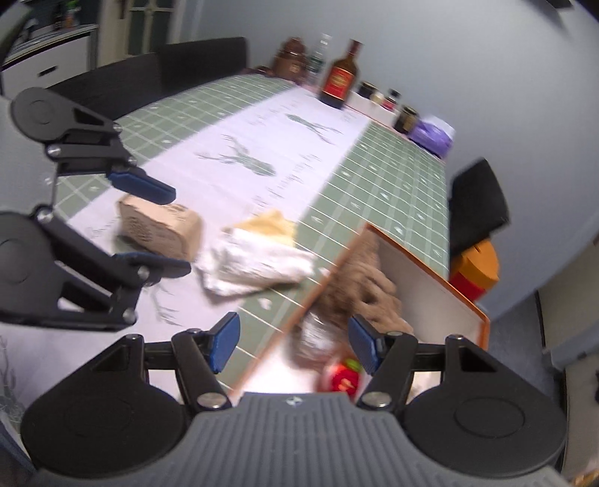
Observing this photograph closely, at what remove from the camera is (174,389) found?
0.251m

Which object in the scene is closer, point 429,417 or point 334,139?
point 429,417

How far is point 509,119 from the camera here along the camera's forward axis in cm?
71.3

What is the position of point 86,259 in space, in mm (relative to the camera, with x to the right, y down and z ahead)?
(-93, 3, 101)

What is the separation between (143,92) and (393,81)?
82.7 cm

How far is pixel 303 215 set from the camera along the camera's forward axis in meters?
0.471

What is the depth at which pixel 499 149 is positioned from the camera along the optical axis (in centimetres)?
80.4

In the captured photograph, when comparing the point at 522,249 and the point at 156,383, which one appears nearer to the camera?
the point at 156,383

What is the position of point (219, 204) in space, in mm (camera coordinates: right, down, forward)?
(-117, -77, 430)

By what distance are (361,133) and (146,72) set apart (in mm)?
632

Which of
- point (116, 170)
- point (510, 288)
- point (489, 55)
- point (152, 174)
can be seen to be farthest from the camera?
point (510, 288)

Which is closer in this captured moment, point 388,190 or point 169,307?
point 169,307

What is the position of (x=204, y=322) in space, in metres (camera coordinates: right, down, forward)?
(-0.105, 0.081, 0.311)

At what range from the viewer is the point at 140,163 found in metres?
0.436

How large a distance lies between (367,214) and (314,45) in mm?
784

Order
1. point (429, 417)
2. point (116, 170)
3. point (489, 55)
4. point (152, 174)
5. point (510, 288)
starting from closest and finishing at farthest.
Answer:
1. point (429, 417)
2. point (116, 170)
3. point (152, 174)
4. point (489, 55)
5. point (510, 288)

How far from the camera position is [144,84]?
0.537 m

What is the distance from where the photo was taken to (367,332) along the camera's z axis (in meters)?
0.113

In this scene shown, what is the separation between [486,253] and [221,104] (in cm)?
105.3

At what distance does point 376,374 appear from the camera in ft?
0.231

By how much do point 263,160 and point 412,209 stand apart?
34.6 cm

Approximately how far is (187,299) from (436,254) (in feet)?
1.527

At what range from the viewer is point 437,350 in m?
0.085
